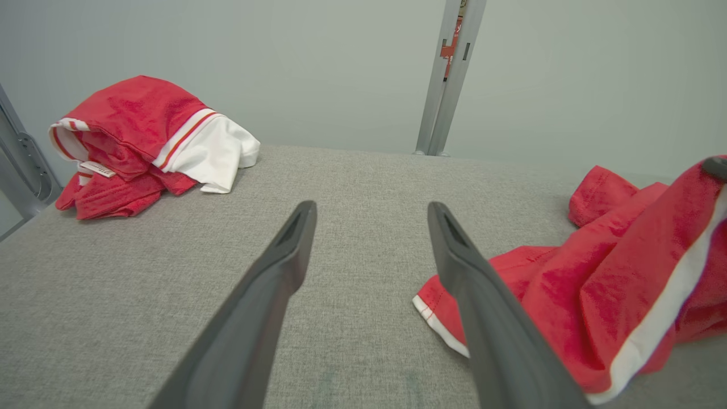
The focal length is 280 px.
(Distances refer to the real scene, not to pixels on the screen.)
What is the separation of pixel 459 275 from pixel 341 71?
1.990ft

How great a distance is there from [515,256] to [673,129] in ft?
3.014

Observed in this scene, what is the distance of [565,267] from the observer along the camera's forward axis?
0.627 ft

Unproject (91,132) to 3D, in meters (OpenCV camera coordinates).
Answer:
(-0.246, -0.058, 0.241)

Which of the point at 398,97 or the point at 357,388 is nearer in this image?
the point at 357,388

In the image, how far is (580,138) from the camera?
727 mm

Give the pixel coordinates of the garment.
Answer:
(613, 284)

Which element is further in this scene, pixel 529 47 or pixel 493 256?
pixel 529 47

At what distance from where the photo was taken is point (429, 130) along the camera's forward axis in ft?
2.289

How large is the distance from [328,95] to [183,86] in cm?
31.8

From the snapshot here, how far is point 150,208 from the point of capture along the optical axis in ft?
0.878

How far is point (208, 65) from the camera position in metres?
0.579

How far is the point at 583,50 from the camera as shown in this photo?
0.600 meters

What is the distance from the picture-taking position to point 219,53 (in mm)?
568

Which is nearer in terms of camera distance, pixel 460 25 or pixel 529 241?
pixel 529 241

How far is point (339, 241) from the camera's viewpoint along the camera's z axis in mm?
247

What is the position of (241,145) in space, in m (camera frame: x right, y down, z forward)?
(-0.146, -0.060, 0.330)

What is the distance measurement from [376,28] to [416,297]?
54.8 centimetres
